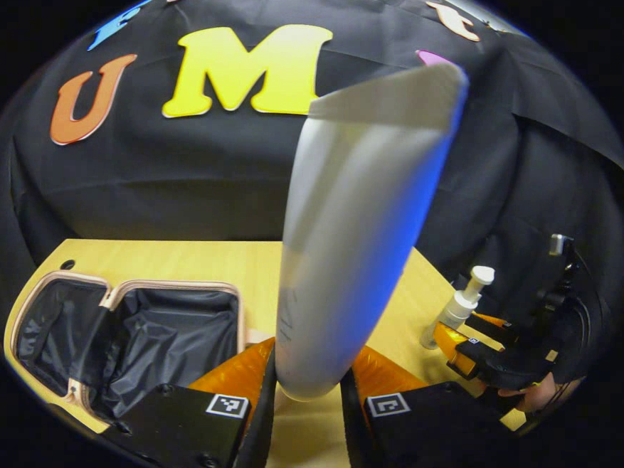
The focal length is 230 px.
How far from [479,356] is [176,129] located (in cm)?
65.9

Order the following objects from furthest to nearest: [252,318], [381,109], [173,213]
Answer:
[173,213] > [252,318] > [381,109]

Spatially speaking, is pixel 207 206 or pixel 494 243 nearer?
pixel 207 206

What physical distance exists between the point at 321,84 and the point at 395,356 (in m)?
0.609

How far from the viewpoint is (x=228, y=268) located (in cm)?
46.3

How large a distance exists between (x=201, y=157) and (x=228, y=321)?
1.231ft

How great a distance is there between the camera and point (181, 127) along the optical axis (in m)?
0.378

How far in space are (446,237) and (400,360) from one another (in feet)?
1.859

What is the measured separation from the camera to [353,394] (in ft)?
0.235

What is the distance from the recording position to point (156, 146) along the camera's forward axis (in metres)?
0.384

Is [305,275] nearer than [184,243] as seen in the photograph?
Yes

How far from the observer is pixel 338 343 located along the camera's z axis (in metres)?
0.067

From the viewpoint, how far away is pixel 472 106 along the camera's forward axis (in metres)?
0.466

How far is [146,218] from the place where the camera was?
0.462m

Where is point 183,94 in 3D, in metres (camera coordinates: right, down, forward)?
(-0.272, -0.340, 0.337)

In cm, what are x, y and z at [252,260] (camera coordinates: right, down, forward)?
(-13.4, 6.8, 50.0)

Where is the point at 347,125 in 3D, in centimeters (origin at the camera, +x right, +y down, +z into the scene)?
(0.8, -2.9, 4.7)

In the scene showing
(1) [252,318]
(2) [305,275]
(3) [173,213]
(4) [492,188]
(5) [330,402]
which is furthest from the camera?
(4) [492,188]

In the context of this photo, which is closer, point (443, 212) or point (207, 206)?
point (207, 206)

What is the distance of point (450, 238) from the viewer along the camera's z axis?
0.709 meters

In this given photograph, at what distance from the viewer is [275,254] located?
0.534 metres

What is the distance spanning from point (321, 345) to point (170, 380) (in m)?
0.293

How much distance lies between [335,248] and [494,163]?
818 mm
